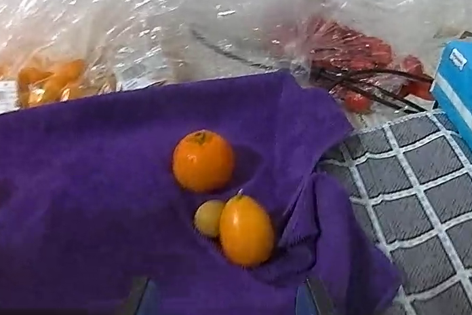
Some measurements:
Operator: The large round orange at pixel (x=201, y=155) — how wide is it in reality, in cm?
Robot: The real width of the large round orange at pixel (x=201, y=155) is roughly 4.2 cm.
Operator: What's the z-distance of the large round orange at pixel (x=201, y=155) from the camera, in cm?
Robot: The distance between the camera and the large round orange at pixel (x=201, y=155) comes out to 28.0 cm.
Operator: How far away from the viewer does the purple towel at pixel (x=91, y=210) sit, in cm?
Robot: The depth at the purple towel at pixel (x=91, y=210) is 30.0 cm.
